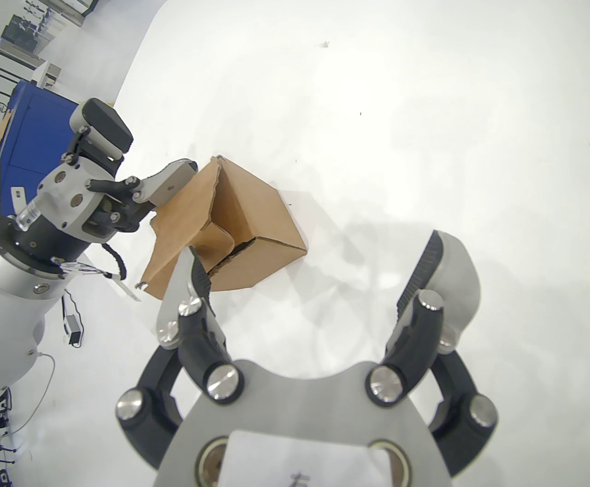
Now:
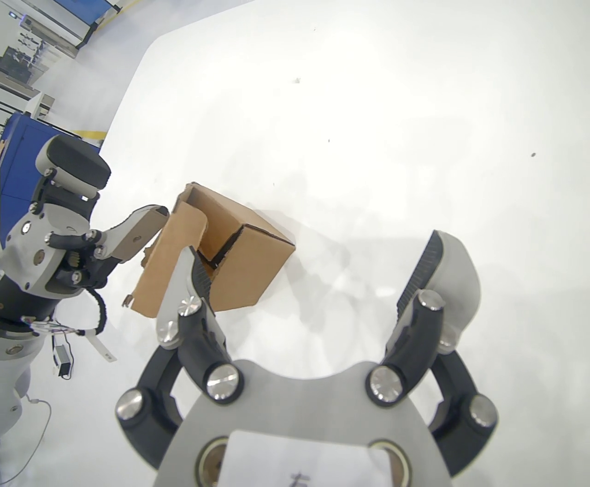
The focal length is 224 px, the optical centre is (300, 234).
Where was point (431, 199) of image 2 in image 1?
[469, 185]
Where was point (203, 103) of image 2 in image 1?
[216, 71]
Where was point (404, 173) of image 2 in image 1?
[440, 154]
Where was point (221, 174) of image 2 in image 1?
[235, 149]
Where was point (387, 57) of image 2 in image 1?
[426, 23]
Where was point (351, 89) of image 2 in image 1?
[384, 57]
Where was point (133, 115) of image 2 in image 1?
[141, 83]
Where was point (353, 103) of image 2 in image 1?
[385, 73]
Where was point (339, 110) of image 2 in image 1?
[369, 81]
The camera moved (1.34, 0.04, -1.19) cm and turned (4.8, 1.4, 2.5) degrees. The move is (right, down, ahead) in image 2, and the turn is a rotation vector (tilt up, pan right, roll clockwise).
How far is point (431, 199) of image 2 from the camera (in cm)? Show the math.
In image 1: (469, 185)
Lens distortion: small
Without the rotation = (469, 185) rotated by (-4.8, -1.4, -2.5) degrees = (456, 198)
Shift in x = 456 - 431 = 25 px
Pixels from centre = 456 - 300 = 156 px
Depth = (focal length * move right - pixels from centre * move ahead) / shift = (224 * 1.34 - 156 * (-1.19)) / 25 = (300.16 - (-185.64)) / 25 = 485.8 / 25 = 19.4 cm
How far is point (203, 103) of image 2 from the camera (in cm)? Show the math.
In image 1: (216, 71)
Lens distortion: too large to triangulate
Estimated depth: about 35.8 cm
